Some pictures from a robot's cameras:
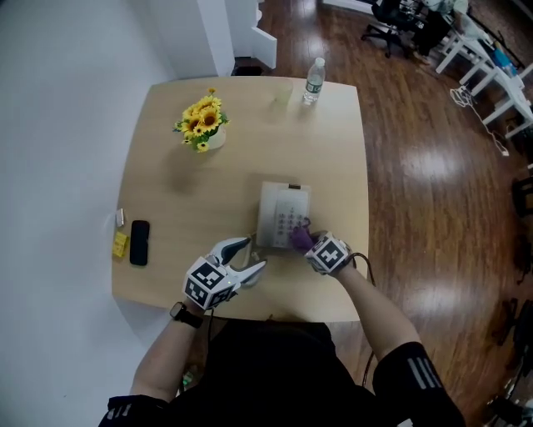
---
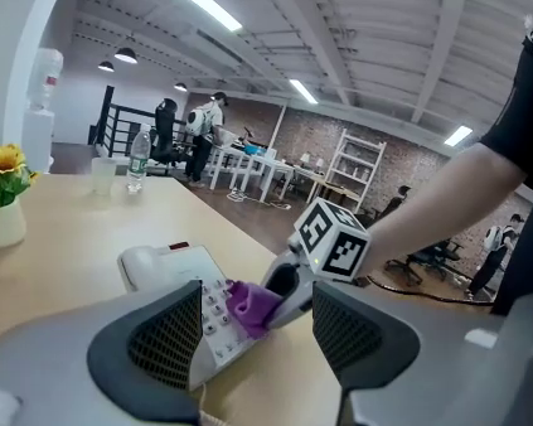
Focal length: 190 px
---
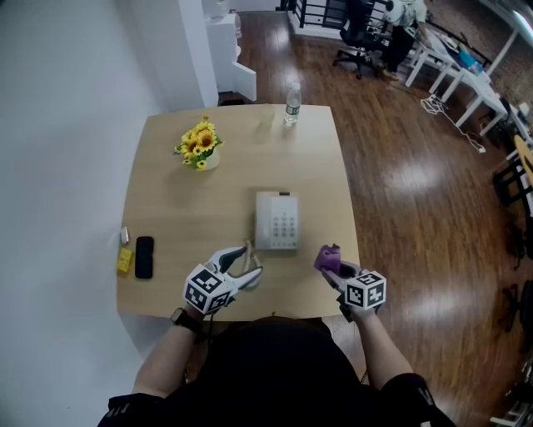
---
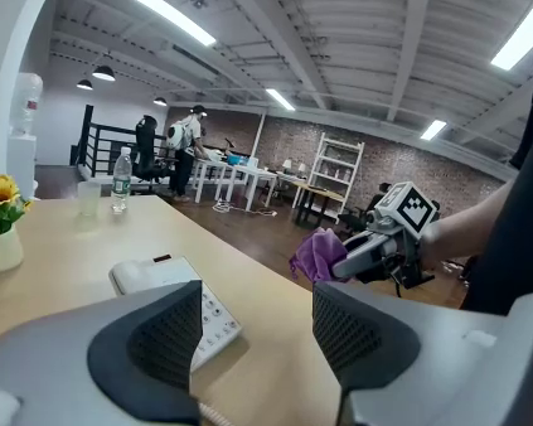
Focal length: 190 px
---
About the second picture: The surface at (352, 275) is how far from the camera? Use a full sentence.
From the lens, the surface at (352, 275) is about 234 millimeters away.
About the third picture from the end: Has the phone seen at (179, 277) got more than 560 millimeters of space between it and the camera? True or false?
False
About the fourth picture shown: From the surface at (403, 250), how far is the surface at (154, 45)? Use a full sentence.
The segment joining the surface at (403, 250) and the surface at (154, 45) has a length of 4808 millimeters.
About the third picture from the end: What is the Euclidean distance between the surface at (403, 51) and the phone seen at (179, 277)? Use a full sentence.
distance from the surface at (403, 51) to the phone seen at (179, 277) is roughly 3506 millimeters
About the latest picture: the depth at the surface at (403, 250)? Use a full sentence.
Seen from the camera, the surface at (403, 250) lies at a depth of 259 millimeters.
